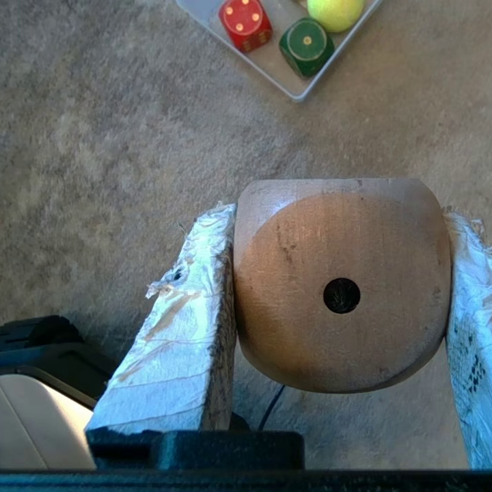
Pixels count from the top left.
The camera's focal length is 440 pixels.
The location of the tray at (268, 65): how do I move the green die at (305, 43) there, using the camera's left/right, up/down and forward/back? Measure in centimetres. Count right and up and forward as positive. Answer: -4.5, -0.7, 4.5
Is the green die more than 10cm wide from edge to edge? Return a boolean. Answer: false
